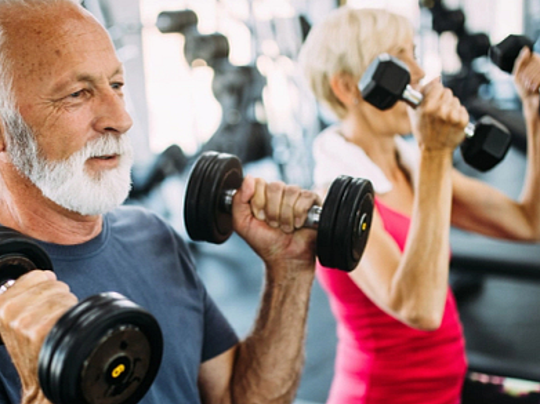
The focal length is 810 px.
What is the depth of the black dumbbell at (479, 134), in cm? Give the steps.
Opposite edges: (365, 70), (505, 157)
Actual span ≈ 27.0 cm
Span in pixels = √((505 - 365)² + (157 - 70)²) = 165 px
Distance from the camera = focal length × actual span / span in pixels = 810 × 27.0 / 165 = 132.5 cm
